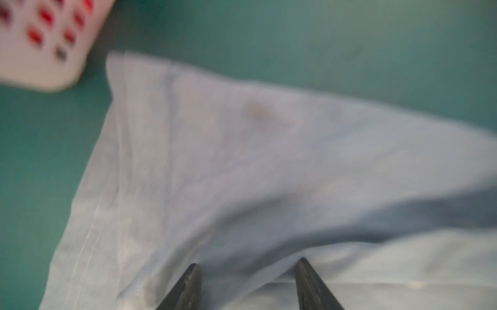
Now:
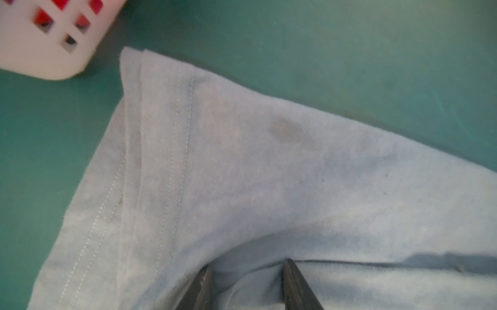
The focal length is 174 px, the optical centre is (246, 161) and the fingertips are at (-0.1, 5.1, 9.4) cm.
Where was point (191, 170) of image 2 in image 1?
[175, 156]
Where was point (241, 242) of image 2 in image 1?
[224, 216]
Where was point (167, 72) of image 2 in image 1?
[147, 70]
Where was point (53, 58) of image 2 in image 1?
[49, 69]
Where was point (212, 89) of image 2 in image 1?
[187, 82]
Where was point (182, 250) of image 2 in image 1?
[172, 229]
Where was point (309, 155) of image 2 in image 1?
[282, 131]
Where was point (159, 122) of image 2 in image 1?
[144, 115]
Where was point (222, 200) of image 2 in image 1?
[205, 180]
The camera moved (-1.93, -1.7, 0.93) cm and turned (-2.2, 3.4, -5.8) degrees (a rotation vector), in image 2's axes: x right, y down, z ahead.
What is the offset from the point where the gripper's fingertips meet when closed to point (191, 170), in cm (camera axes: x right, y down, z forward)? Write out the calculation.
Match in image 1: (175, 156)
Lens distortion: small
With the camera's turn undone = (175, 156) rotated by (2.2, -3.4, 5.8) degrees = (164, 141)
Disparity in y = 141 - 170 = -29 px
Pixels from centre = 141 - 161 = -20 px
Depth = (focal length · move down - pixels from centre · move ahead) / disparity = (174 · (-1.7) - (-20) · 0.93) / (-29) = (-295.8 - (-18.6)) / (-29) = -277.2 / (-29) = 9.6 cm
Right of the camera = (x - centre x) · depth / focal length = (191 - 246) · 9.6 / 174 = -3.0 cm
Down from the camera = (y - centre y) · depth / focal length = (170 - 161) · 9.6 / 174 = 0.5 cm
Offset = (right, down, depth) - fingertips = (-3.0, 0.5, 9.6) - (-0.1, 5.1, 9.4) = (-2.9, -4.6, 0.2) cm
Is that point where the fingertips would close? no
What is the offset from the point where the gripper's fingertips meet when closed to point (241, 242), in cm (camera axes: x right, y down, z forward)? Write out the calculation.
Match in image 1: (224, 216)
Lens distortion: small
With the camera's turn undone = (224, 216) rotated by (2.2, -3.4, 5.8) degrees = (209, 206)
Disparity in y = 206 - 242 = -36 px
Pixels from centre = 206 - 161 = 45 px
Depth = (focal length · move down - pixels from centre · move ahead) / disparity = (174 · (-1.7) - 45 · 0.93) / (-36) = (-295.8 - 41.85) / (-36) = -337.65 / (-36) = 9.4 cm
Right of the camera ≈ -0.3 cm
Down from the camera ≈ 4.1 cm
Offset = (right, down, depth) - fingertips = (-0.3, 4.1, 9.4) - (-0.1, 5.1, 9.4) = (-0.2, -1.0, 0.0) cm
Is that point where the fingertips would close? yes
